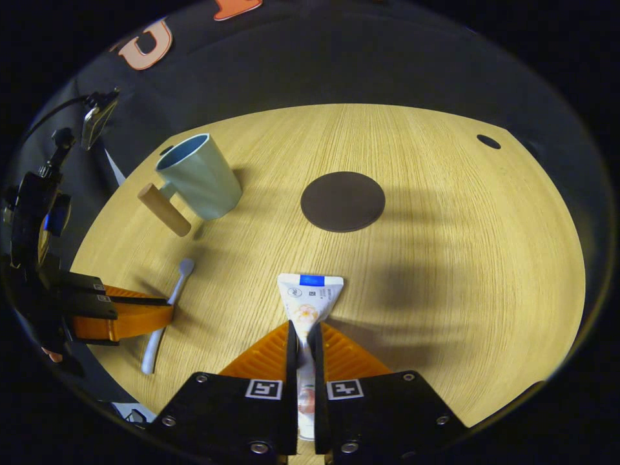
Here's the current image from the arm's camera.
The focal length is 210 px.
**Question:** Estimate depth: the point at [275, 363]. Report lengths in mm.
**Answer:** 88

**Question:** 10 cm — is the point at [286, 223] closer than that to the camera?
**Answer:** no

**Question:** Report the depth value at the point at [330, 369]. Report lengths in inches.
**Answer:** 3.3

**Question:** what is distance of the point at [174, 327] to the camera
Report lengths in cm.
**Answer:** 17.0

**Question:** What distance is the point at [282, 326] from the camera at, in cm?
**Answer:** 13.4

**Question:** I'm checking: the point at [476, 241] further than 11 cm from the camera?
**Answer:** yes

